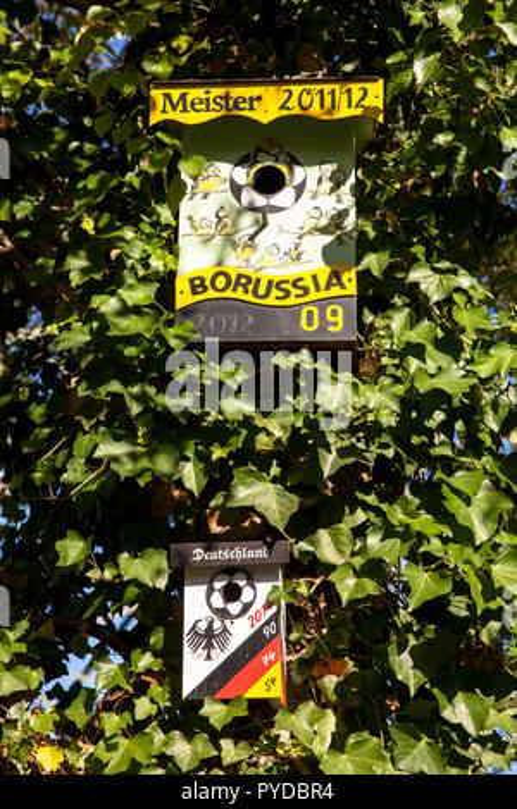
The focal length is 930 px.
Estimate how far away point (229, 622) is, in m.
2.062
